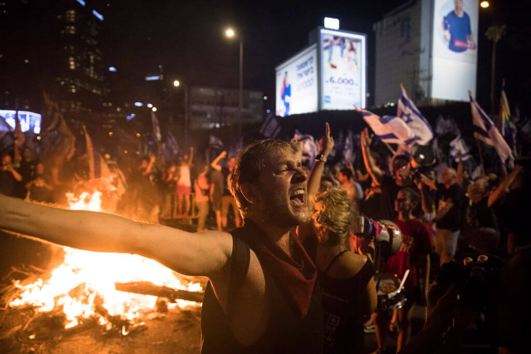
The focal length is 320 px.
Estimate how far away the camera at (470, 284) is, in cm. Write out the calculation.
Opposite edges: (443, 264), (492, 289)
Physical size ≈ 28.5 cm
Size in the image = sqrt((492 - 443)^2 + (289 - 264)^2) = 55 px
Depth = focal length * physical size / size in the image = 320 * 28.5 / 55 = 165.8 cm
